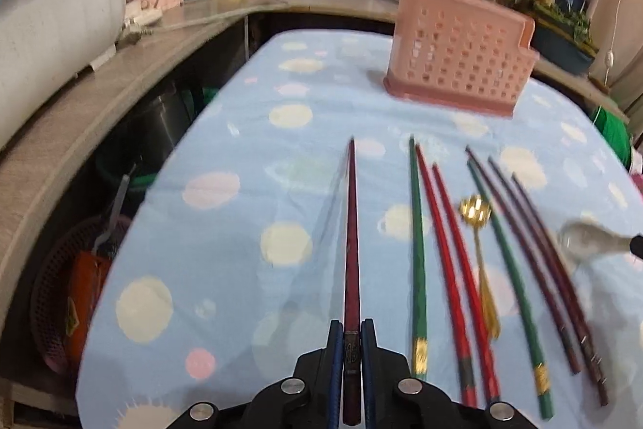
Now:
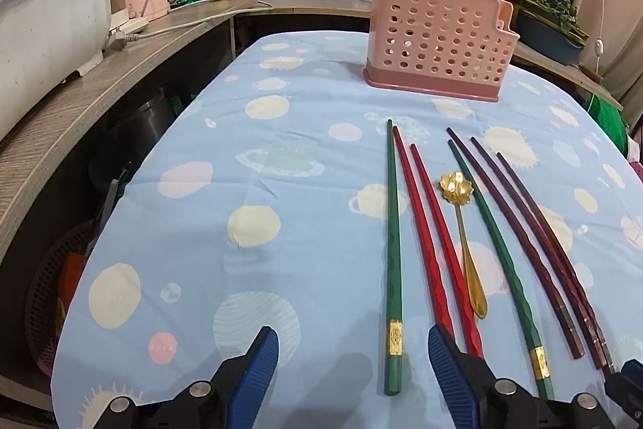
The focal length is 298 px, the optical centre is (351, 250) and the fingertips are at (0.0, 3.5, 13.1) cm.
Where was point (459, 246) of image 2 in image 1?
[476, 269]
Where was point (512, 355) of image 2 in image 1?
[519, 372]
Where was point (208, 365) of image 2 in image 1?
[250, 380]
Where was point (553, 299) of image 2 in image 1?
[558, 319]
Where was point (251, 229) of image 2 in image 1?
[282, 246]
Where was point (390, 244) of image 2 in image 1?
[415, 267]
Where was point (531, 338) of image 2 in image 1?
[536, 356]
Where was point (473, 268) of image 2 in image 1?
[488, 291]
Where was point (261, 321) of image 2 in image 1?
[297, 339]
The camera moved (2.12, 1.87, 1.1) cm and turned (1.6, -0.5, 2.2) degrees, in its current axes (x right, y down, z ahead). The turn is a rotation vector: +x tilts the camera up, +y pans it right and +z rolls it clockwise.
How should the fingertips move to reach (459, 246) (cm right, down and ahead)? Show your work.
In image 1: (476, 269)
Lens distortion: small
With the camera's turn undone = (476, 269) rotated by (-1.6, 0.5, -2.2) degrees = (480, 273)
Parallax in y = 273 − 246 = 27 px
Pixels from centre = 273 − 250 = 23 px
Depth = (focal length × move down − pixels from centre × move ahead) ÷ parallax = (298 × 1.87 − 23 × 1.1) ÷ 27 = (557.26 − 25.3) ÷ 27 = 531.96 ÷ 27 = 19.7 cm
Right of the camera ≈ 7.4 cm
Down from the camera ≈ -0.3 cm
From the fingertips = (right, down, depth) − fingertips = (7.4, -0.3, 19.7) − (0.0, 3.5, 13.1) = (7.4, -3.8, 6.6) cm
Would the fingertips close on that exact spot? no
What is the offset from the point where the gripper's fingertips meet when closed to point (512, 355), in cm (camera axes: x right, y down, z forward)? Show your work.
In image 1: (519, 372)
Lens distortion: too large to triangulate
Estimated depth ≈ 15.1 cm
Right of the camera ≈ 9.5 cm
Down from the camera ≈ 6.2 cm
From the fingertips = (right, down, depth) − fingertips = (9.5, 6.2, 15.1) − (0.0, 3.5, 13.1) = (9.5, 2.7, 2.0) cm
Would the fingertips close on that exact spot? no
